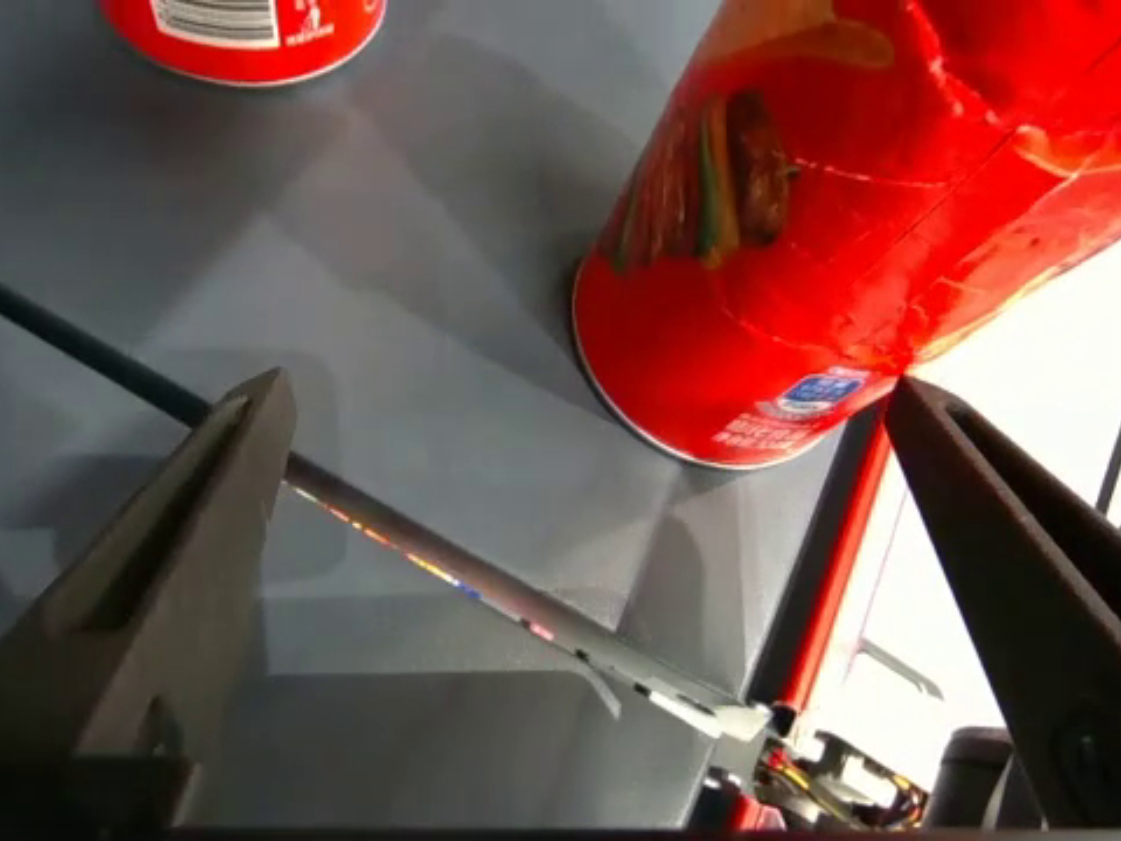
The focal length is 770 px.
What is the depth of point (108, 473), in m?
0.147
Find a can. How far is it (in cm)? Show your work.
Position in the image: (237, 43)
Edges: (129, 43), (365, 43)
Apparent size = 365 − 129 = 236 px
True size ≈ 5.3 cm
Depth = focal length × true size ÷ apparent size = 770 × 5.3 ÷ 236 = 17.3 cm
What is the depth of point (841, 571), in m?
0.165
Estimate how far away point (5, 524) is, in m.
0.140
